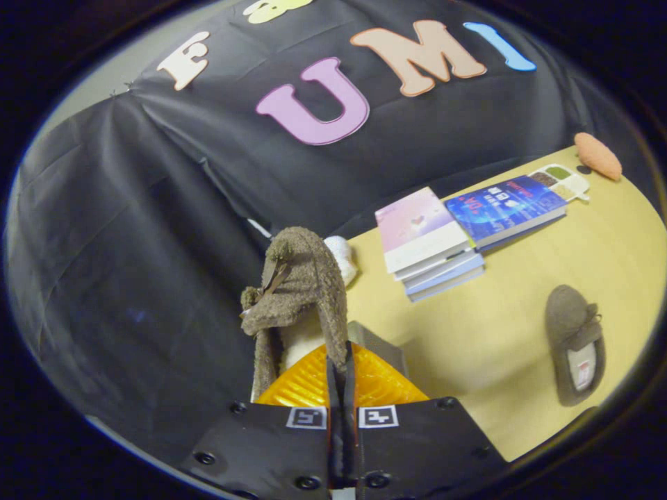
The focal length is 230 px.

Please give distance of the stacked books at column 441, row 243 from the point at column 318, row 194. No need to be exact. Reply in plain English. They're about 54 cm apart.
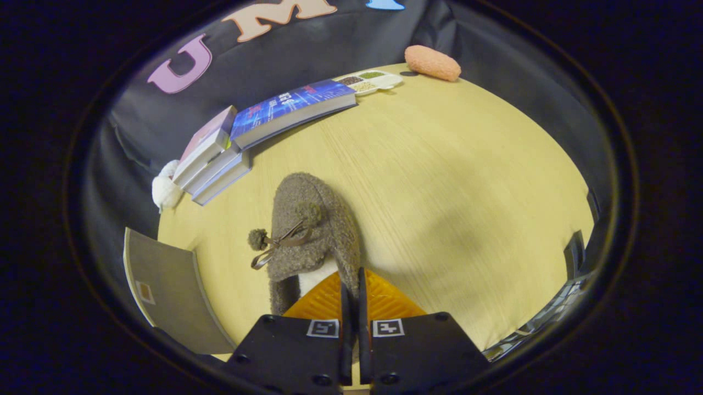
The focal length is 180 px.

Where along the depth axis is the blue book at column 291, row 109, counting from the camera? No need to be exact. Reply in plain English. Close to 28 cm.
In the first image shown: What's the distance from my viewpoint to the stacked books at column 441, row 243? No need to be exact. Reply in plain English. I'd say 38 cm.
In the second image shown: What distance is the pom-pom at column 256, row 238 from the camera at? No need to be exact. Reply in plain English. About 14 cm from the camera.
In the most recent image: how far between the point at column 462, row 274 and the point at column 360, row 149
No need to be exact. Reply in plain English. I'd say 24 cm.
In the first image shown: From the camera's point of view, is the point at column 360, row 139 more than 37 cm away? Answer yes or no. Yes
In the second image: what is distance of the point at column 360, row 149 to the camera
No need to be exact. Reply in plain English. The depth is 26 cm.
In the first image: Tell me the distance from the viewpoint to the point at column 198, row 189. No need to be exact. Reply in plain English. 69 cm.
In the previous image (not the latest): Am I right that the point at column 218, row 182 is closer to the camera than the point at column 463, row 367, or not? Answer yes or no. No
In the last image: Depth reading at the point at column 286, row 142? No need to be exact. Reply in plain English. Roughly 31 cm from the viewpoint.
